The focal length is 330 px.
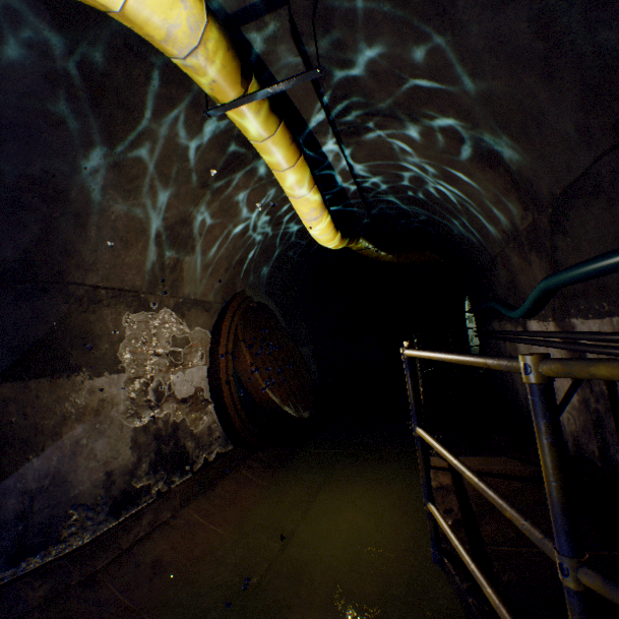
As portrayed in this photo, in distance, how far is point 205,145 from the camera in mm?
3675

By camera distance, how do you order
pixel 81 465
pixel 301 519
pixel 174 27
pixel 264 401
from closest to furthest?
pixel 174 27, pixel 81 465, pixel 301 519, pixel 264 401

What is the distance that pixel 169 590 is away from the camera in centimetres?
302

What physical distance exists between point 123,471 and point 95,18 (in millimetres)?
4089

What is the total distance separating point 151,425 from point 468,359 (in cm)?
400

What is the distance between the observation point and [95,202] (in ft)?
10.5

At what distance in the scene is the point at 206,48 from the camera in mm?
2264

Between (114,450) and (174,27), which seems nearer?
(174,27)

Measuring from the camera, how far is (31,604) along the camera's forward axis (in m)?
2.64

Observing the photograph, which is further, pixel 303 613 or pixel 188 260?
pixel 188 260

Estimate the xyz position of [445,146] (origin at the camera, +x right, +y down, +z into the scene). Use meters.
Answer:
(1.47, -1.75, 3.55)

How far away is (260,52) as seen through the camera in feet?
8.77

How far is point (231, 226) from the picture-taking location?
5.10m

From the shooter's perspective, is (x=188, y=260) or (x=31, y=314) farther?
(x=188, y=260)

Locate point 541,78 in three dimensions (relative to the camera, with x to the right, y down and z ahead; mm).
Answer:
(1432, -1428, 2047)

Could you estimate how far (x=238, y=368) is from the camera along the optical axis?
17.5 feet

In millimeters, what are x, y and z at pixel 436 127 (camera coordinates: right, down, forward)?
(1282, -1840, 3328)

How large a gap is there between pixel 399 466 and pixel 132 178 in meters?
5.88

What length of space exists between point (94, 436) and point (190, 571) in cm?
169

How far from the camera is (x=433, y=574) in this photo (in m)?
3.11

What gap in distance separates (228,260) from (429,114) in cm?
362

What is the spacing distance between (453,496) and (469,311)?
5.46 meters

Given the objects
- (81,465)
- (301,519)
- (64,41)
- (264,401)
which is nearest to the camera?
(64,41)
